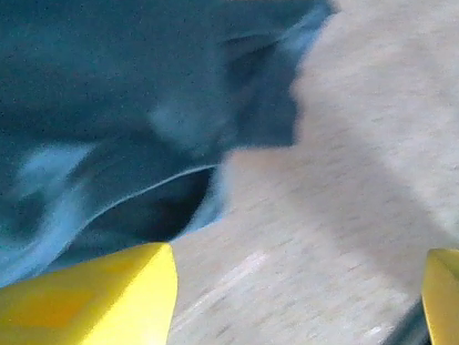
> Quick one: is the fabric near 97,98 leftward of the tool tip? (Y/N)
Y
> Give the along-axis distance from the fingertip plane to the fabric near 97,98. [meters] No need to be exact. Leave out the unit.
0.12
